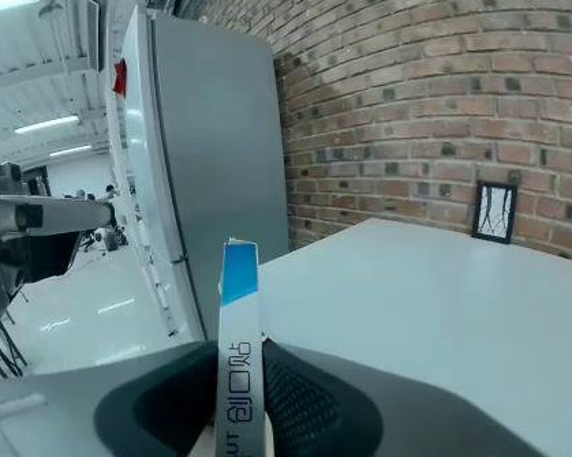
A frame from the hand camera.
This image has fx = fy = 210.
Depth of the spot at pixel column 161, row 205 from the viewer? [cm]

53.6 centimeters.

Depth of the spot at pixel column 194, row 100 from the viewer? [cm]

55.5 centimeters.

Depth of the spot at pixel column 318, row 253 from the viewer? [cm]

46.5 centimeters.

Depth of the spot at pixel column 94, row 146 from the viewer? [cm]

319.0 centimeters.

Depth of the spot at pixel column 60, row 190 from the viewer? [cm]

280.0 centimeters.

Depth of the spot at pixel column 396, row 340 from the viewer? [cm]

20.9 centimeters.

